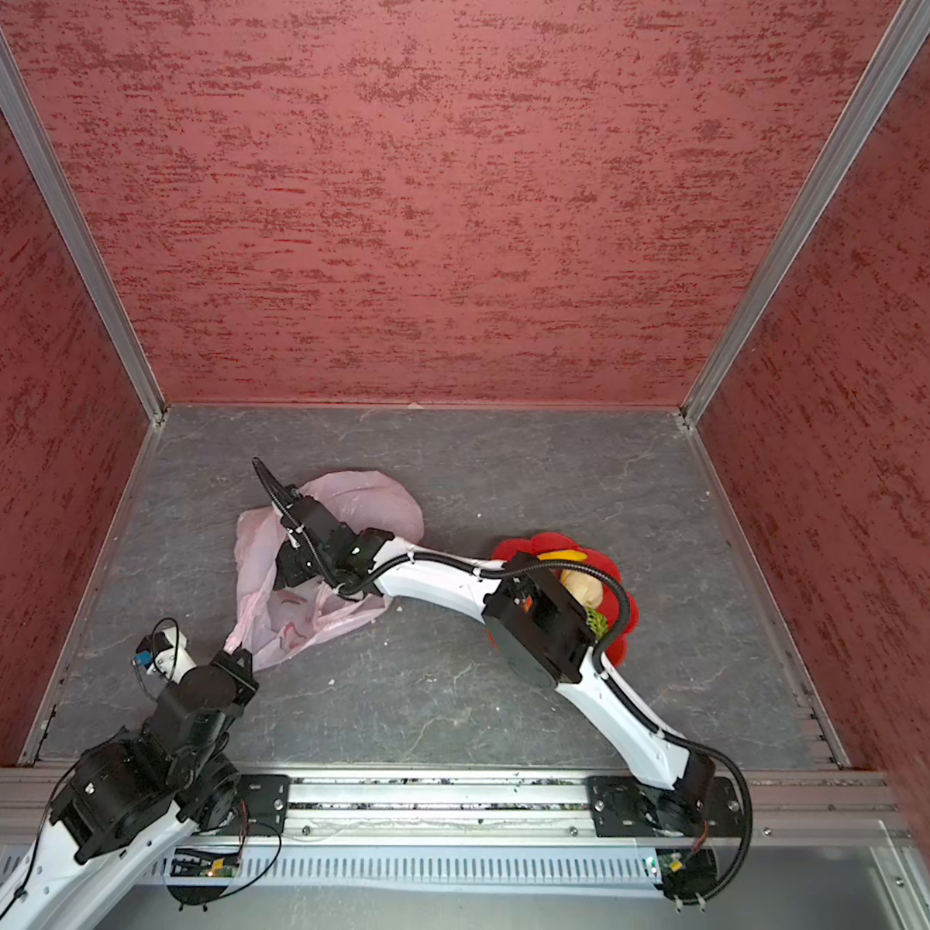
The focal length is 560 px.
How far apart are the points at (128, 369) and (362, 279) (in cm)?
53.2
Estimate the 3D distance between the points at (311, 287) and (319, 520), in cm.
48.9
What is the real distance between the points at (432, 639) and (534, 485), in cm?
38.1
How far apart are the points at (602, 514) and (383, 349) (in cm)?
54.0
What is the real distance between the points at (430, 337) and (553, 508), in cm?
41.3
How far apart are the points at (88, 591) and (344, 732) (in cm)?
54.1
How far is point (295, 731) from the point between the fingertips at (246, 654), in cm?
14.8
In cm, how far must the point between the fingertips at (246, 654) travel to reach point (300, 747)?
16.3
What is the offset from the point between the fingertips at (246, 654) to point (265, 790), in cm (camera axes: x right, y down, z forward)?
2.9, 18.0, -1.5
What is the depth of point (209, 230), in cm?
95.4
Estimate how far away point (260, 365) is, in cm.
118.3
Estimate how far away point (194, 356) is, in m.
1.173
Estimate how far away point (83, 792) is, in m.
0.523
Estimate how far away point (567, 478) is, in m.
1.123
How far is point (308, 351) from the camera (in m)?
1.156
